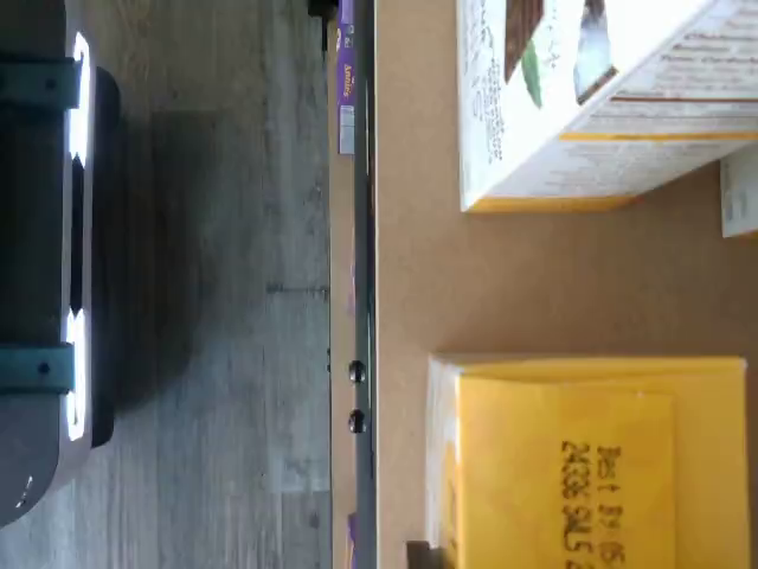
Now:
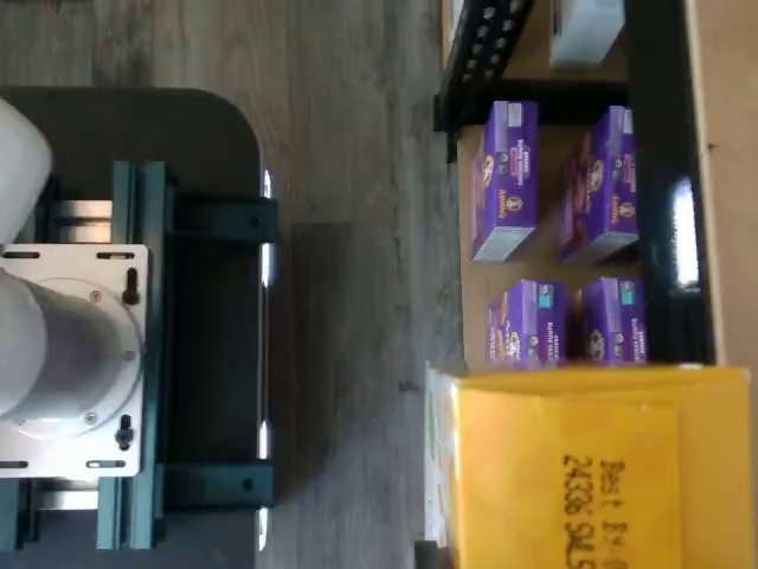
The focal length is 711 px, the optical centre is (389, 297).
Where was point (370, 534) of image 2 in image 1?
[234, 436]
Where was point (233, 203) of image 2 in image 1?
[29, 61]
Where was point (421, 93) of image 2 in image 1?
out of view
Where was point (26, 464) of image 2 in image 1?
out of view
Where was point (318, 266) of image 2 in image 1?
[180, 159]
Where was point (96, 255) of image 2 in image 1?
out of view
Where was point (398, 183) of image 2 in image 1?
[268, 71]
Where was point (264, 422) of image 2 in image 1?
[80, 310]
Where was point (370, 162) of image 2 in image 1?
[237, 48]
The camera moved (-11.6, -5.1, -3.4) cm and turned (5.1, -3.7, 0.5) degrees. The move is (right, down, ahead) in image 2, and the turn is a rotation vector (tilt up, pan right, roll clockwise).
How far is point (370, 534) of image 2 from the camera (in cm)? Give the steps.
In image 1: (234, 436)
Lens distortion: small
Corrected for the turn = (234, 436) rotated by (-5.1, 3.7, -0.5) degrees = (280, 502)
Disparity in x = 280 − 370 = -90 px
Pixels from centre = 280 − 389 = -109 px
Depth = (focal length × move right − pixels from centre × move ahead) / disparity = (711 × (-11.6) − (-109) × (-3.4)) / (-90) = (-8247.6 − 370.6) / (-90) = -8618.2 / (-90) = 95.8 cm
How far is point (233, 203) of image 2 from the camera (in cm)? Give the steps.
In image 1: (29, 61)
Lens distortion: small
Corrected for the turn = (29, 61) rotated by (-5.1, 3.7, -0.5) degrees = (91, 138)
Disparity in x = 91 − 233 = -142 px
Pixels from centre = 91 − 389 = -298 px
Depth = (focal length × move right − pixels from centre × move ahead) / disparity = (711 × (-11.6) − (-298) × (-3.4)) / (-142) = (-8247.6 − 1013.2) / (-142) = -9260.8 / (-142) = 65.2 cm
